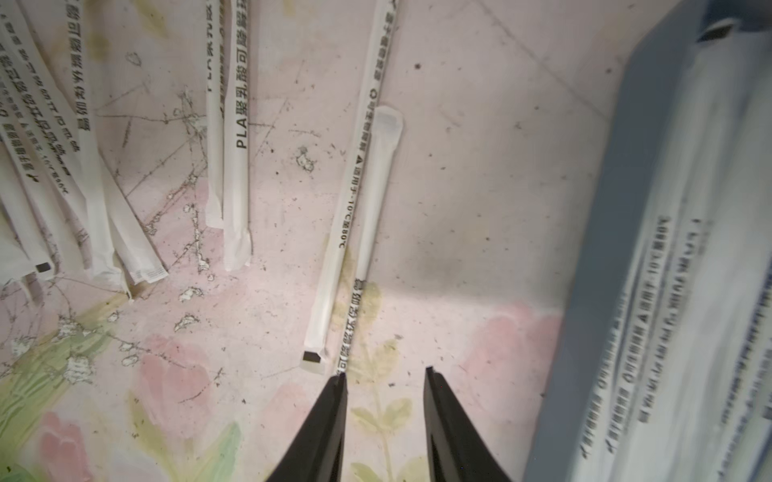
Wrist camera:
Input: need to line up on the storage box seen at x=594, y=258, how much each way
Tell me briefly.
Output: Approximately 0.099 meters right and 0.023 meters up.
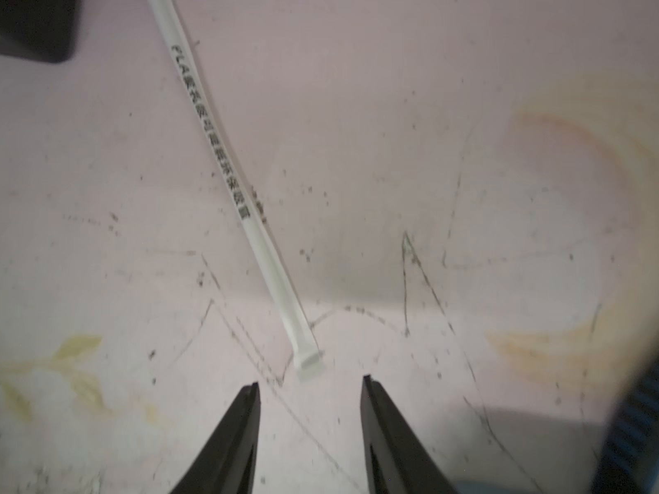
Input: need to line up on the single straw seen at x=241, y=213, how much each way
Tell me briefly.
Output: Approximately 0.037 meters left and 0.035 meters up.
